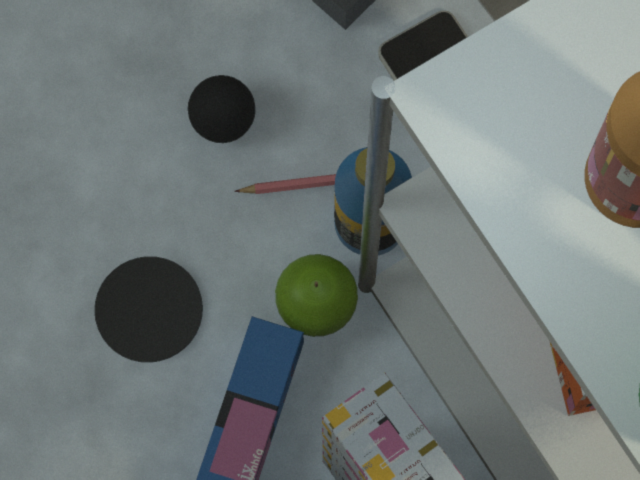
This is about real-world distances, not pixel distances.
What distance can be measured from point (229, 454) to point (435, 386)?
177 mm

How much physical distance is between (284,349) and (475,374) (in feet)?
0.515

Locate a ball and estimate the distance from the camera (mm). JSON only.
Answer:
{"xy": [221, 109], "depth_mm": 1459}

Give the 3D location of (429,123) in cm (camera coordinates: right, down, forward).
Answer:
(6.3, -6.7, 102.4)

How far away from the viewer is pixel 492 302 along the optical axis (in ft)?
4.023

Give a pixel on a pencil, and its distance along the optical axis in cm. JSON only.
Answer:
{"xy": [289, 184], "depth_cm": 149.0}

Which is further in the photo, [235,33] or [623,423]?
[235,33]

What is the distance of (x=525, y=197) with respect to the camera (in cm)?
101.2

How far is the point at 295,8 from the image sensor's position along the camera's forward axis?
154.3 cm

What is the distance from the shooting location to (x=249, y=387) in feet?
4.629

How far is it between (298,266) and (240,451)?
0.154 m

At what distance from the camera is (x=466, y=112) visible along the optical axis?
1.026 metres

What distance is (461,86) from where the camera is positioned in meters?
1.030

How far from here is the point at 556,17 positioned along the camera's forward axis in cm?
104.2

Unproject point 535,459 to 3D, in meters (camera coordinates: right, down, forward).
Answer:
(0.172, 0.175, 1.422)

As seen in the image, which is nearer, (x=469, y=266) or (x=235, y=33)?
(x=469, y=266)

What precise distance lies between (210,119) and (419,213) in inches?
11.10

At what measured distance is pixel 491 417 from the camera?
143.1 cm

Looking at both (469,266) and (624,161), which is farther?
(469,266)
